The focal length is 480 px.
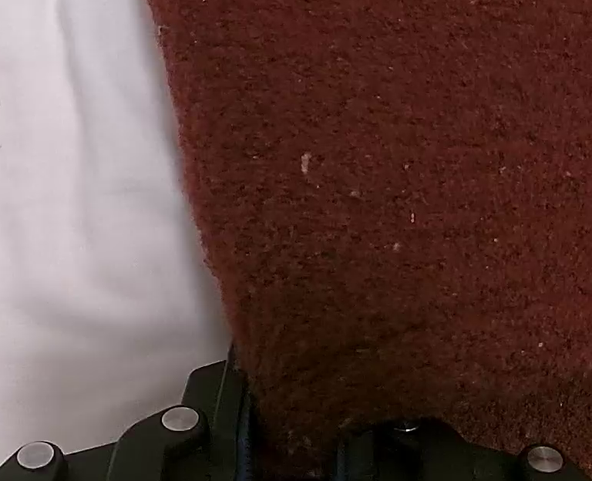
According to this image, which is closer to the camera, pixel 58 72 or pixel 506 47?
pixel 506 47

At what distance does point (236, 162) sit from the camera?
0.098 metres

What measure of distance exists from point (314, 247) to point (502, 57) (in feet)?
0.223

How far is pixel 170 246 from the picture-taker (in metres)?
0.114

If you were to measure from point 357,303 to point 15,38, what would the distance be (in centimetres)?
14.1

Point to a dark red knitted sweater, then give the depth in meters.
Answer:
[515, 117], 0.102 meters

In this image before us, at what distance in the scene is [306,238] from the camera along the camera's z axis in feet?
0.308

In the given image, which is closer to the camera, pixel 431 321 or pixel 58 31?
pixel 431 321

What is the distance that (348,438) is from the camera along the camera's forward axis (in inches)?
3.17

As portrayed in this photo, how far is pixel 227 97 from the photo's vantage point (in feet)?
0.330

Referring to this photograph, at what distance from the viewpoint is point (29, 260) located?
0.379 feet

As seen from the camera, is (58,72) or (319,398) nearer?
(319,398)

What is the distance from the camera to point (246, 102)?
0.328ft

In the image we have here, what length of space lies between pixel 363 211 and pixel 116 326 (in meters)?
0.065

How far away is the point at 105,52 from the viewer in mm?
128

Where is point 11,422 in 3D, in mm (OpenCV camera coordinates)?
(-76, 50, 106)

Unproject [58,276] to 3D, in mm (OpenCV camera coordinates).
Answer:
(-62, 10, 114)
